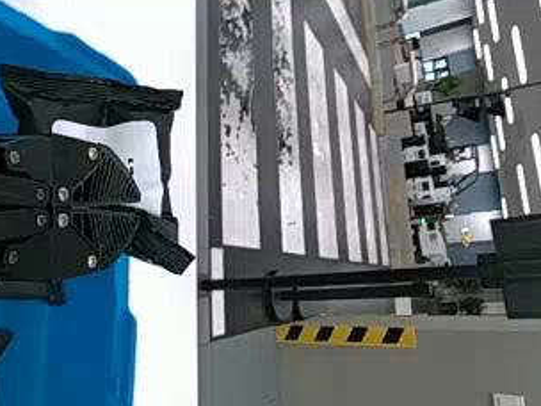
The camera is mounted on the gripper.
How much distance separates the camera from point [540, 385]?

Estimated at 1.71 m.

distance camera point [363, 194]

I'd estimate 5.04 m.

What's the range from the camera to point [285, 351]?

It's 2.27 m away.

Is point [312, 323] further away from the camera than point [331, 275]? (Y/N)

Y

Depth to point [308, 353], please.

Depth: 2.21 m.

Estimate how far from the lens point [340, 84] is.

Looks like 4.76 m.

